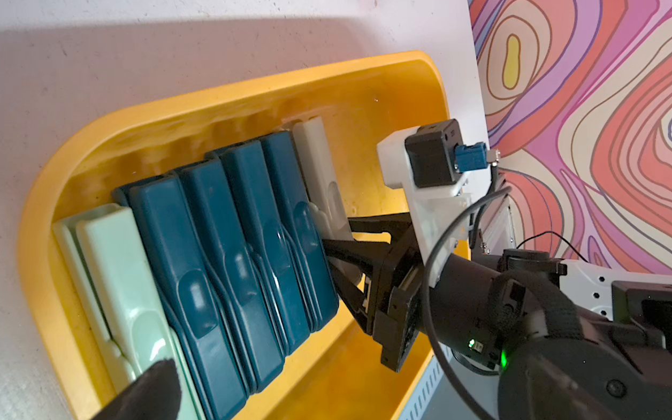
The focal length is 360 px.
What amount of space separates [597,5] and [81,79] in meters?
0.707

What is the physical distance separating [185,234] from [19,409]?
9.8cm

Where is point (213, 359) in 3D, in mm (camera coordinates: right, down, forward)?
(-67, 76, 208)

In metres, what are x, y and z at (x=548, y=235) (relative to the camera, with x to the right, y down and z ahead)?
(0.446, 0.048, 0.744)

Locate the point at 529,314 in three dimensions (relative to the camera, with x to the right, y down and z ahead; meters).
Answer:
(0.109, 0.054, 0.203)

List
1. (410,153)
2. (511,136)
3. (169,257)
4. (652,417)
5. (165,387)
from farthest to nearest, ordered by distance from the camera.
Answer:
(511,136) > (410,153) > (169,257) > (652,417) > (165,387)

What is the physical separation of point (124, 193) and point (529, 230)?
78.4 centimetres

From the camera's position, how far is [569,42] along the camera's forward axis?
1.925 feet

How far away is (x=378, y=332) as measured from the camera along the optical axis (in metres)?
0.242

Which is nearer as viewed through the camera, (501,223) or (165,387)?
(165,387)

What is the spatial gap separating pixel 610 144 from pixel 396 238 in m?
0.564

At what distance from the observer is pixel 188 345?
198 millimetres

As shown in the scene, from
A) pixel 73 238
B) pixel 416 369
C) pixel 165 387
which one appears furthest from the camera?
pixel 416 369

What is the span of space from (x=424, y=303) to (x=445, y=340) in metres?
0.031

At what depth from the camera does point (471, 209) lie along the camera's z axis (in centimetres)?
21.9

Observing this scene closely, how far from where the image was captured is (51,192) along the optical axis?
121 mm

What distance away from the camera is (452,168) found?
204mm

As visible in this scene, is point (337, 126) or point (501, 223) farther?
point (501, 223)

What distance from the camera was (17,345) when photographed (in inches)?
6.80

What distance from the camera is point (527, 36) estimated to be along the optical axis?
0.619 metres

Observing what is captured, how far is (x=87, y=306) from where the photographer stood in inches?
6.87

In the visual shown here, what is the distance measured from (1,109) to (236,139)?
118 millimetres

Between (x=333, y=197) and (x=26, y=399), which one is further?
(x=333, y=197)
